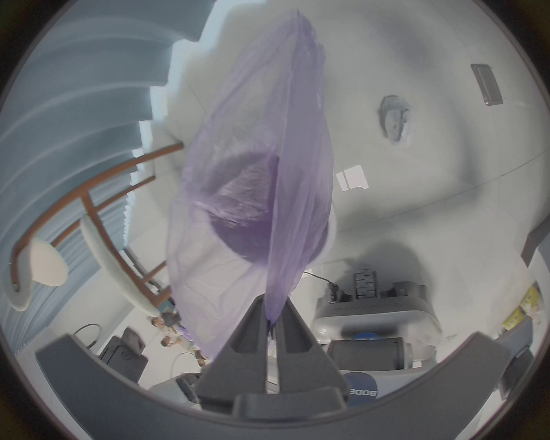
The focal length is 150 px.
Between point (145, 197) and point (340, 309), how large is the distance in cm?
120.4

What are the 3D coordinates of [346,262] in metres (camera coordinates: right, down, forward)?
(0.259, 0.148, 0.490)

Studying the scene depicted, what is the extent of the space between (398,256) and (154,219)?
136.6 cm

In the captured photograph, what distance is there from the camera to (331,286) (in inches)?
19.64

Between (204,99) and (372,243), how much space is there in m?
0.693

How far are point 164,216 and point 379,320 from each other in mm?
1126

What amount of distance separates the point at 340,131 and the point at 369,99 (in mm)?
102

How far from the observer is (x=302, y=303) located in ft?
2.382

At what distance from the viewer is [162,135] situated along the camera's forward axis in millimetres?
476

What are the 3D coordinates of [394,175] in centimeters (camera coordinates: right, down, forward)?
(29.9, -11.3, 29.6)

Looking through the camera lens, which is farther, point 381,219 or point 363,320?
point 381,219

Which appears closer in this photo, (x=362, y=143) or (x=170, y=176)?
(x=362, y=143)

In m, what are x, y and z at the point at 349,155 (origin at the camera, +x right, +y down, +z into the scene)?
(0.186, -0.160, 0.324)

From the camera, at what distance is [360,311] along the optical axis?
32.5cm

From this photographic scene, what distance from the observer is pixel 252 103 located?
11.11 inches

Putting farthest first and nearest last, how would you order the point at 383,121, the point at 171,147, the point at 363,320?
the point at 171,147, the point at 363,320, the point at 383,121

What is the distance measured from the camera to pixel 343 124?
0.290 meters

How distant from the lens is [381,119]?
0.248 meters

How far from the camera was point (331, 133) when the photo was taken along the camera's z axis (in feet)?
1.023

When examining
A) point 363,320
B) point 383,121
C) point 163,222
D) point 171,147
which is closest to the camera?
point 383,121

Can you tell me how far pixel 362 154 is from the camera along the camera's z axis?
310 mm

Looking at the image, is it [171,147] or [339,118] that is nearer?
[339,118]

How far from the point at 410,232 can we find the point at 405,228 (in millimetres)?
25
